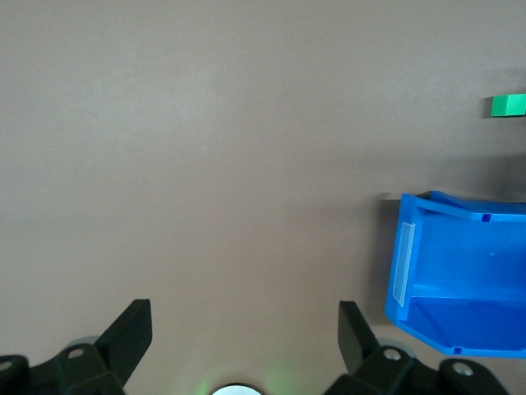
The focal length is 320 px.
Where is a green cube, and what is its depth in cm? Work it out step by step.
Pixel: (507, 106)
Edge pixels: (507, 95), (508, 116)
Apparent span = sqrt((508 - 507)^2 + (116 - 95)^2) = 21 px
Real span: about 3.5 cm
Distance from the camera = focal length * real span / apparent span = 320 * 3.5 / 21 = 53.3 cm
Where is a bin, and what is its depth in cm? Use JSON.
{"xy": [407, 263], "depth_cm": 55.0}
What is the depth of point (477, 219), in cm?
45.8
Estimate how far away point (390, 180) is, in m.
0.587
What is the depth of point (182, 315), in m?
0.660
